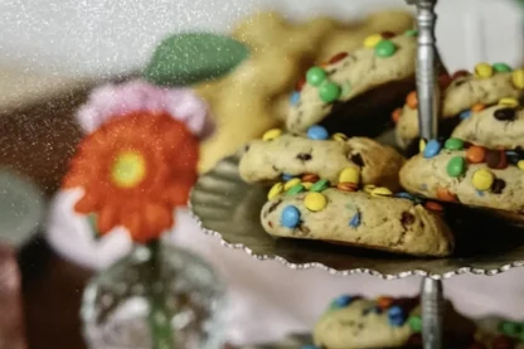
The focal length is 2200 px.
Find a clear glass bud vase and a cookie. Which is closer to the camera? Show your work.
Clear glass bud vase: pixel (154, 314), depth ≈ 122.4 cm
Cookie: pixel (357, 218), depth ≈ 98.8 cm
Compare the depths: 98.8 < 122.4
Closer: cookie
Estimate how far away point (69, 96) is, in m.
1.15
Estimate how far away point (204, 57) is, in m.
1.19
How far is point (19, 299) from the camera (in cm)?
121.3
